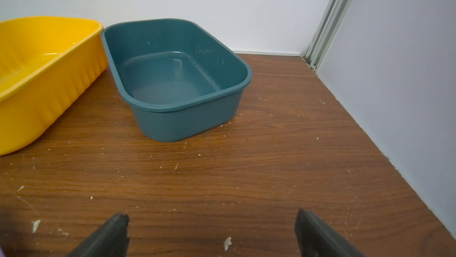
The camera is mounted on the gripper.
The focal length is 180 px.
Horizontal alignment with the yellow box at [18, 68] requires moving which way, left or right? Left
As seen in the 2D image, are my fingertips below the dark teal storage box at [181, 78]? Yes
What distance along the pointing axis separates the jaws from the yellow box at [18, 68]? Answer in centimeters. 25.1 cm
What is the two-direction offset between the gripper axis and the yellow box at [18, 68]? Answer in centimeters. 32.4 cm to the left, 2.3 cm up
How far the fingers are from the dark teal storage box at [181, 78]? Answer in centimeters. 27.1 cm
